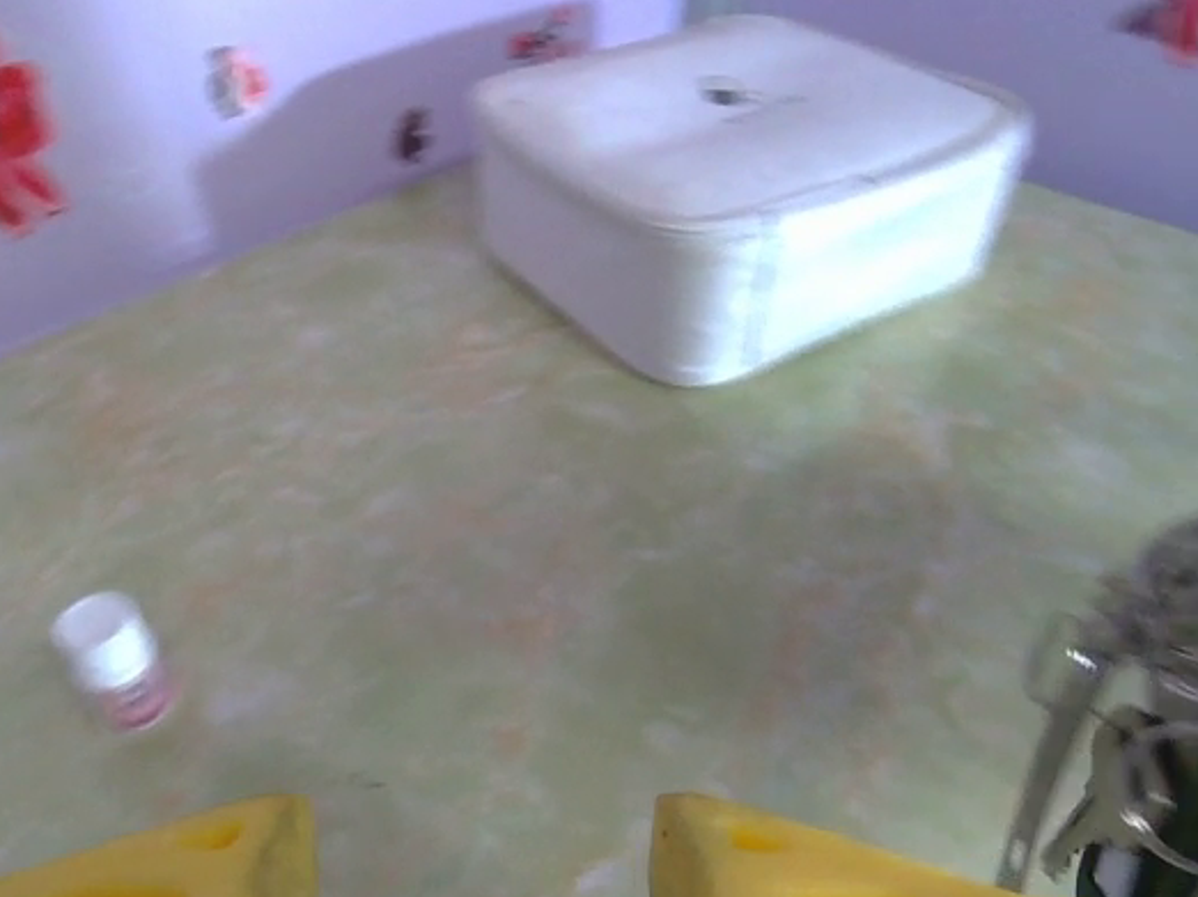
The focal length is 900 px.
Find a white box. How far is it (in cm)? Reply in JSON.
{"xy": [724, 191], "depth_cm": 42.7}
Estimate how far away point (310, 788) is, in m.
0.317
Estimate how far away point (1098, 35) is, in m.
0.593
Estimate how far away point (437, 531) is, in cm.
40.6
